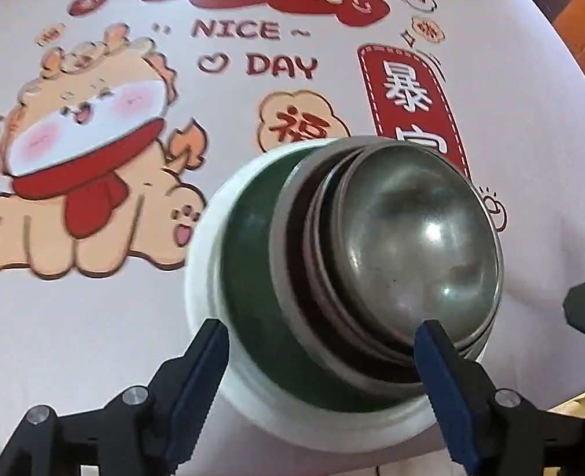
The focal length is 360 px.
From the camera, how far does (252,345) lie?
0.184m

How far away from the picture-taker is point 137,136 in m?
0.266

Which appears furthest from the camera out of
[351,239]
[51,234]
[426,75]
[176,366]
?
[426,75]

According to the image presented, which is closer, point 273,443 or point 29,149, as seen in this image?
point 273,443

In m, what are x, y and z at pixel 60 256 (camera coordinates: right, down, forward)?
(-0.172, 0.014, 0.223)

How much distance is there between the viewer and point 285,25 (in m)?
0.341

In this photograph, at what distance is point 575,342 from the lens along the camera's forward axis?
0.893 feet

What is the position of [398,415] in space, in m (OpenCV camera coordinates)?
(0.069, 0.119, 0.210)

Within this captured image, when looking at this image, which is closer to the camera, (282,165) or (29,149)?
(282,165)

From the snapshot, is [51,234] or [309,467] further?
[51,234]

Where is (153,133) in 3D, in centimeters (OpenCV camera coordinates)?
(-11.6, -8.6, 26.9)

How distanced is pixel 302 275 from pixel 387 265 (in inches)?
1.58

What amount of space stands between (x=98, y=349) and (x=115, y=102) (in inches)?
8.15

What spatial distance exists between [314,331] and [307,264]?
0.032 m

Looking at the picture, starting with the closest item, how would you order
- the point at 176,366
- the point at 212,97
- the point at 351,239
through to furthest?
the point at 176,366
the point at 351,239
the point at 212,97

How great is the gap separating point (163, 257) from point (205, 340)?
14.8cm

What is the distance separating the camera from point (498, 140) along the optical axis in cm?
34.0

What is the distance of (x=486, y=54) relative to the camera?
1.317 ft

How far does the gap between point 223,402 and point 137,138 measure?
0.211 meters

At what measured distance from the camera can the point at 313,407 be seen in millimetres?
202

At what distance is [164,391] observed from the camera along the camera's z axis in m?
0.081

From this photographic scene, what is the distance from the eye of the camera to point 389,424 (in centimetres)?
20.8

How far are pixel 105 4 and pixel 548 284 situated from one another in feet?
1.922
